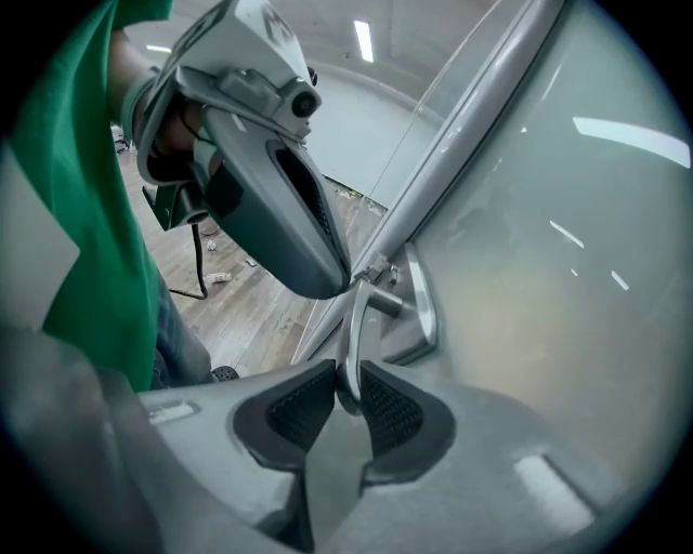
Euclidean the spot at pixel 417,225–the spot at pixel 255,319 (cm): 118
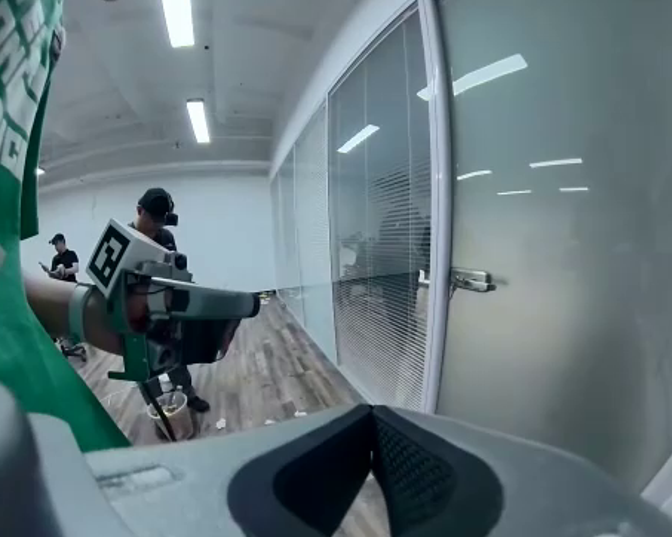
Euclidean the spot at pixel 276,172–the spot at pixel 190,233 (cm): 209
